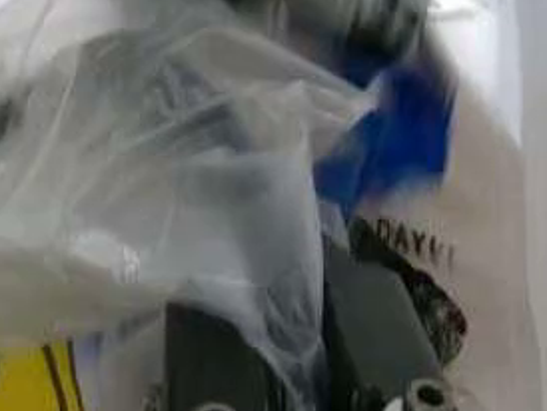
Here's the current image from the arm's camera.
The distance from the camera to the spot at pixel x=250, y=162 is 0.11 m.
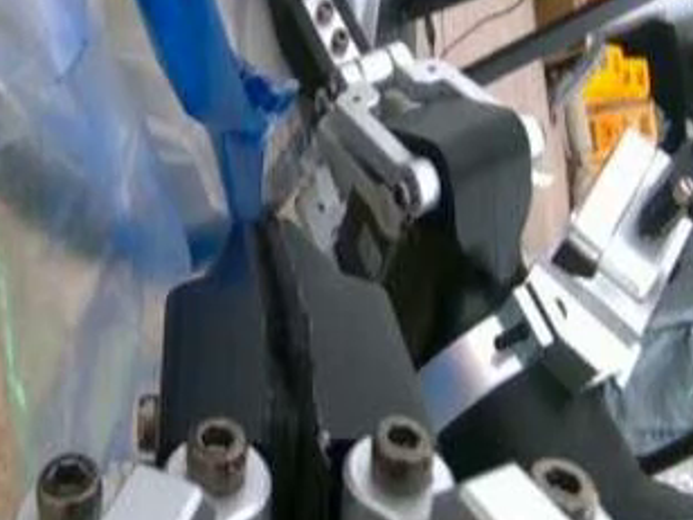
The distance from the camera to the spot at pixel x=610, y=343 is 0.20 m.
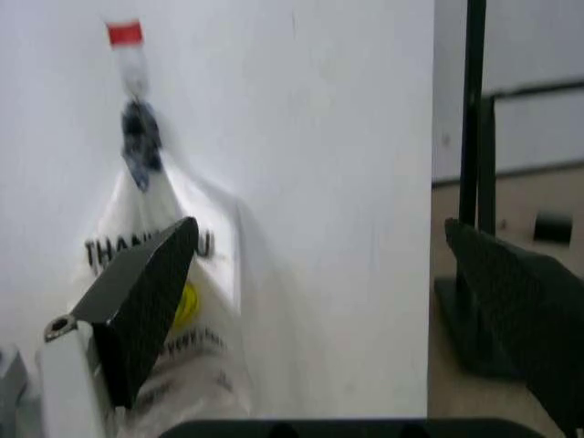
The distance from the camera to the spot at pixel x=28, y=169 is 0.47 m.
